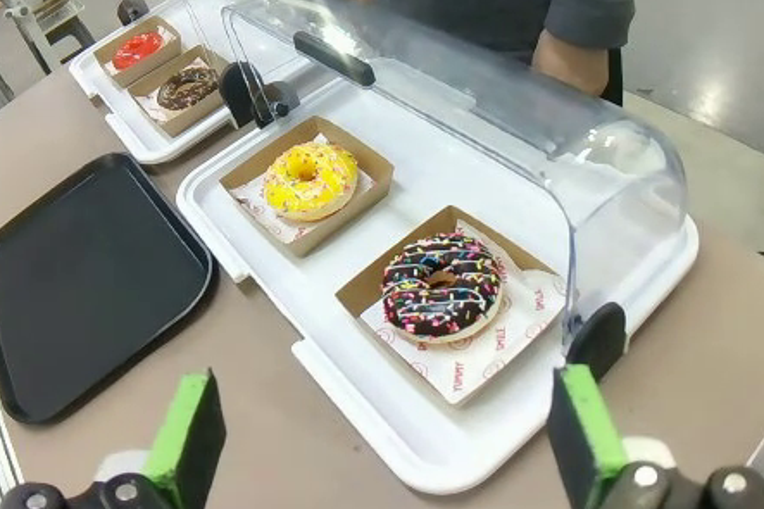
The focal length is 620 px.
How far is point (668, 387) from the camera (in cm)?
38.8
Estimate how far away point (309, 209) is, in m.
0.568
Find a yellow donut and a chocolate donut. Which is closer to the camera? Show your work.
Yellow donut: at (313, 178), depth ≈ 60.3 cm
Chocolate donut: at (442, 285), depth ≈ 45.6 cm
Depths: 45.6 < 60.3
Closer: chocolate donut
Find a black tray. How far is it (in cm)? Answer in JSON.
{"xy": [93, 273], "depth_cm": 63.5}
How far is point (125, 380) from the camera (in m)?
0.520
